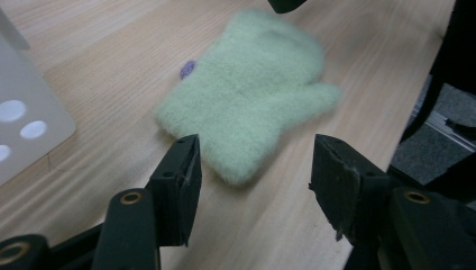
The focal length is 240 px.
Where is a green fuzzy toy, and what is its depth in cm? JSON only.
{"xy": [250, 92], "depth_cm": 13.1}
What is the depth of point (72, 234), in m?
0.106
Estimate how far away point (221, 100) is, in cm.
12.6
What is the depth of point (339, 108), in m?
0.164
